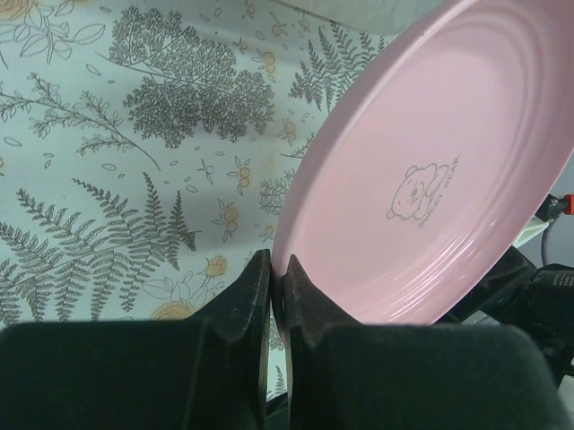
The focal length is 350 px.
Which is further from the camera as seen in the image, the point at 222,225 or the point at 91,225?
the point at 222,225

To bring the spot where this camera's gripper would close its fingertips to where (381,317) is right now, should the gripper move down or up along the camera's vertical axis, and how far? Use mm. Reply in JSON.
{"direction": "down", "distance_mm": 45}

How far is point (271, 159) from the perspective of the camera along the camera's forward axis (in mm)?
306

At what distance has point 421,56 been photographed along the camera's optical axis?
129 mm

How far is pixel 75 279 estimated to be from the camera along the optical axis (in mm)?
227

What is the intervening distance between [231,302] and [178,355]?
55 millimetres

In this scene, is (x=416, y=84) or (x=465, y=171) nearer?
(x=416, y=84)

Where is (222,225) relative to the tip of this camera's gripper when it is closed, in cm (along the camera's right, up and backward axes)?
(-4.5, 1.2, -13.8)

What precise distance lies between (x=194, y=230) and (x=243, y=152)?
75 mm

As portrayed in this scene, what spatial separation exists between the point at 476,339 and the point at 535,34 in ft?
0.56

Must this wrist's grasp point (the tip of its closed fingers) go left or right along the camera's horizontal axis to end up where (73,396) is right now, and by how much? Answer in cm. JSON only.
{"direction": "left", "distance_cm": 1.6}

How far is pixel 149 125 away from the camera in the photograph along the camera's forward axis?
239 mm

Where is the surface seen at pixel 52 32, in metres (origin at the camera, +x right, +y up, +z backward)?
(-0.129, 0.106, -0.198)

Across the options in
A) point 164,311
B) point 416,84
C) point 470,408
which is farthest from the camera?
point 164,311

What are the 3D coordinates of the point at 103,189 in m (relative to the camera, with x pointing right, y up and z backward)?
(-0.115, 0.019, -0.228)

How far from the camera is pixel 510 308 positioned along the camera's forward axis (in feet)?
1.17

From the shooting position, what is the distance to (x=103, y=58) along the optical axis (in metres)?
0.21

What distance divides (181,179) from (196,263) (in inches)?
2.67

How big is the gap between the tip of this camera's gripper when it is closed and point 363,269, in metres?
0.07

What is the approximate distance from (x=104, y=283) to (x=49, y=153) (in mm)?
90

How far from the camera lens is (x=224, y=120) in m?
0.27

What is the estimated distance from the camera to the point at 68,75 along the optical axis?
206 mm

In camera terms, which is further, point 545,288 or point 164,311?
point 545,288

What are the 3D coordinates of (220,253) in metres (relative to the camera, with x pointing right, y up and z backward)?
(-0.049, -0.029, -0.290)

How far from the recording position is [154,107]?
9.40 inches

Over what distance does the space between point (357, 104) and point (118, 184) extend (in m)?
0.19

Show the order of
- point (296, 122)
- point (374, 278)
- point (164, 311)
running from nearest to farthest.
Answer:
1. point (374, 278)
2. point (164, 311)
3. point (296, 122)
